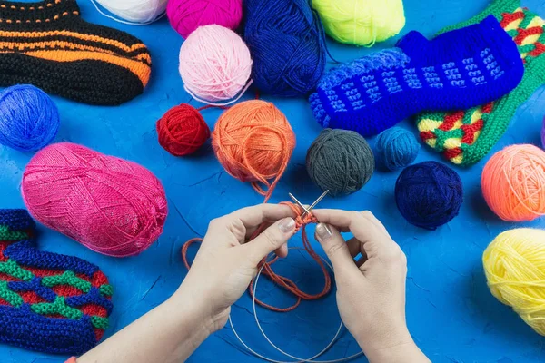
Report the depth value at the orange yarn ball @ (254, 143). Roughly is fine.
720 mm.

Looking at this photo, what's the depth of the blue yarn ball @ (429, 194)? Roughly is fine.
Roughly 715 mm.

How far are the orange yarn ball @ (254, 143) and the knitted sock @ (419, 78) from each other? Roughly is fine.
That's roughly 209 mm.

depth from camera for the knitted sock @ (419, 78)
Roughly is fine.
Somewhere near 794 mm.

